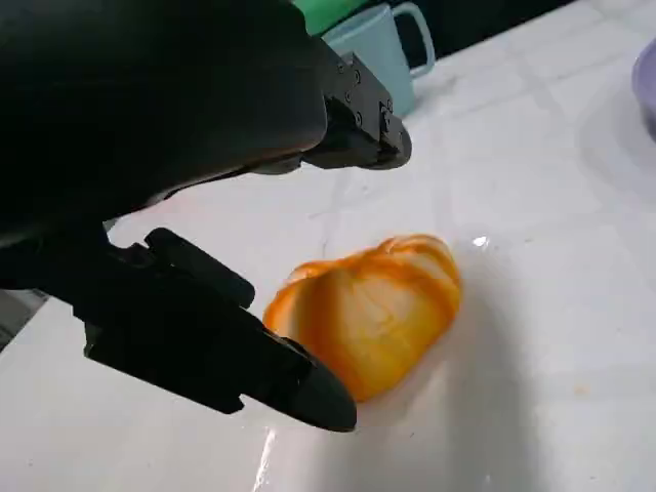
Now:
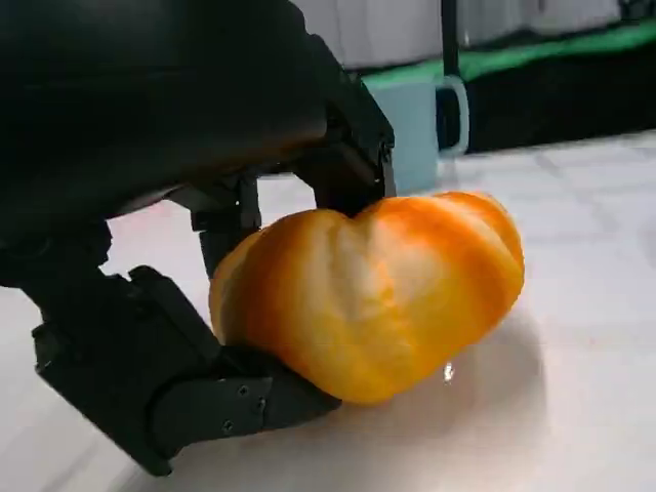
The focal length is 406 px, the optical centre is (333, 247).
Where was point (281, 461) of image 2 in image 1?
hidden
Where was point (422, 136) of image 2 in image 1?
[396, 65]
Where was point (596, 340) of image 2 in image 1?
[541, 231]
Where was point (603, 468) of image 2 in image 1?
[534, 317]
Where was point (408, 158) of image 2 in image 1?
[389, 88]
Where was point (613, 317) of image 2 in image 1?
[555, 209]
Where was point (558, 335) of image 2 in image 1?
[516, 233]
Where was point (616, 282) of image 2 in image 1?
[561, 176]
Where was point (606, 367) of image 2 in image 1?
[545, 251]
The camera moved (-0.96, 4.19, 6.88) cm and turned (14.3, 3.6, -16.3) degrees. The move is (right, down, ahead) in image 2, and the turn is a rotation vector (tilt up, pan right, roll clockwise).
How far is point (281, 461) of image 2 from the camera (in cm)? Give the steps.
Match in image 1: hidden, so can't triangulate
Depth ≈ 12.7 cm
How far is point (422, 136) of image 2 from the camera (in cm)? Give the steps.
Match in image 1: (396, 65)
Lens distortion: small
Corrected for the turn = (396, 65) rotated by (-14.3, -3.6, 16.3) degrees = (398, 195)
Shift in y = 195 − 136 = 59 px
Pixels from centre = 195 − 247 = -52 px
Depth = (focal length × move down − pixels from centre × move ahead) / shift = (406 × 4.19 − (-52) × 6.88) / 59 = (1701.14 − (-357.76)) / 59 = 2058.9 / 59 = 34.9 cm
